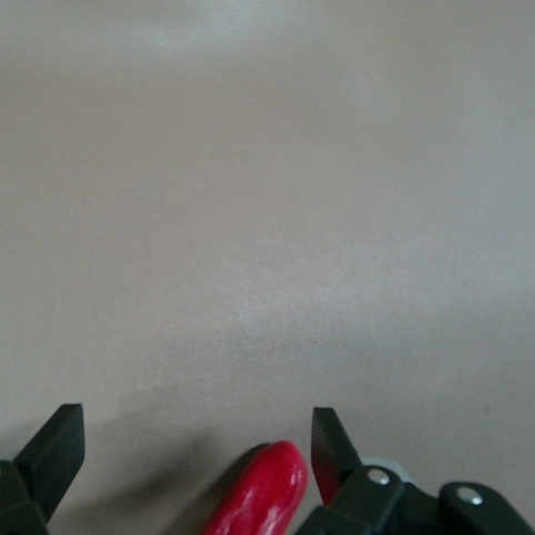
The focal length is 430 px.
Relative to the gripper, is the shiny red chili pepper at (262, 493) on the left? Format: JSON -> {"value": false}
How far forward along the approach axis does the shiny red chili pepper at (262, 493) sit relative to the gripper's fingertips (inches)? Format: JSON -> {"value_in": 0.5}
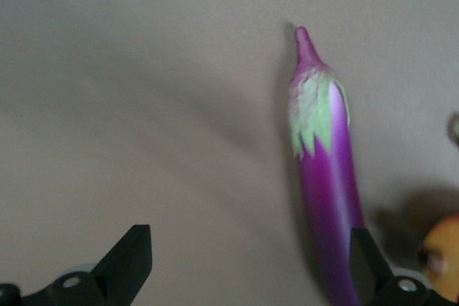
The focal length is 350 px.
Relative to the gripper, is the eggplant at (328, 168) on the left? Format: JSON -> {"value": false}
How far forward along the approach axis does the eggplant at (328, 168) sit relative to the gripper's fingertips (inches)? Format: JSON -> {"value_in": 1.8}
